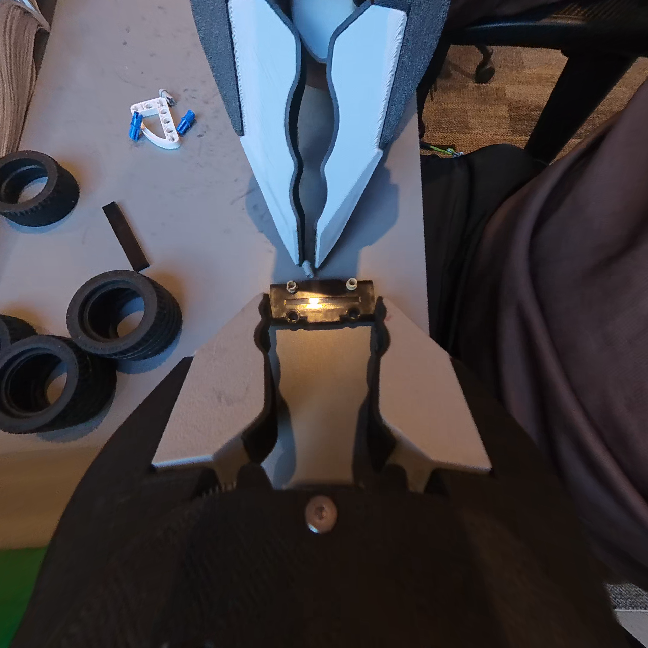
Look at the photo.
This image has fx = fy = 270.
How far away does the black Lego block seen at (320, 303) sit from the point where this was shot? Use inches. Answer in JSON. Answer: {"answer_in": 5.8}
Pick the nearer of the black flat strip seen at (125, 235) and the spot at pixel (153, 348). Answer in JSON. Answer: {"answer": "spot at pixel (153, 348)"}
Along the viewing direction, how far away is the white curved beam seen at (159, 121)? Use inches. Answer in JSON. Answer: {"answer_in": 7.2}
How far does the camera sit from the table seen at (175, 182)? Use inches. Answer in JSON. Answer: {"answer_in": 6.7}
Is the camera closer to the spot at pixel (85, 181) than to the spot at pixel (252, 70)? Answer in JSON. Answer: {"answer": false}
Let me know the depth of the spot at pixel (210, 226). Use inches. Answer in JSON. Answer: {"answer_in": 6.5}
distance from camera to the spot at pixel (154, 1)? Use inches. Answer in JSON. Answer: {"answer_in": 8.2}
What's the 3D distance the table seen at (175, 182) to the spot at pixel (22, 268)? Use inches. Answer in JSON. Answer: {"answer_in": 3.9}
